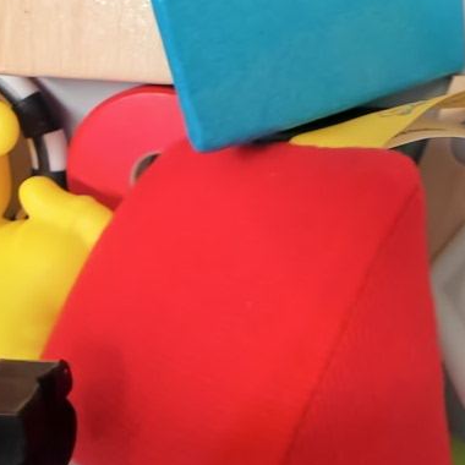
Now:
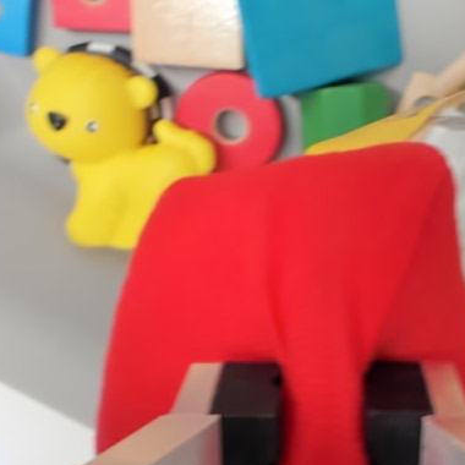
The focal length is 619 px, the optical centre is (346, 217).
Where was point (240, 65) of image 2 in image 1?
[172, 80]
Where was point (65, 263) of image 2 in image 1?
out of view
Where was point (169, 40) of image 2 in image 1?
[43, 33]
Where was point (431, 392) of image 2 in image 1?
on the gripper
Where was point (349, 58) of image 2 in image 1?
[373, 63]
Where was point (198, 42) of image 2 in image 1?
[97, 35]
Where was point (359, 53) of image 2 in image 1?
[389, 54]
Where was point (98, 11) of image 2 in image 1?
out of view
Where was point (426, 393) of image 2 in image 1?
on the gripper
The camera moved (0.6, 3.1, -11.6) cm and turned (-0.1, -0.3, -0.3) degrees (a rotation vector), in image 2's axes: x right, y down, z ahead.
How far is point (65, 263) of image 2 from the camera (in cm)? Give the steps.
In image 1: out of view, so can't triangulate
Depth by eye: about 26.8 cm
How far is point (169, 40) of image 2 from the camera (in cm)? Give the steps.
In image 1: (43, 33)
Lens distortion: small
Corrected for the turn = (43, 33) rotated by (0.1, 0.3, 0.3) degrees = (48, 31)
Disparity in x = 48 - 169 = -121 px
Pixels from centre = 48 - 346 = -298 px
Depth = (focal length * move right - pixels from centre * move ahead) / disparity = (619 * 0.6 - (-298) * (-11.6)) / (-121) = (371.4 - 3456.8) / (-121) = -3085.4 / (-121) = 25.5 cm
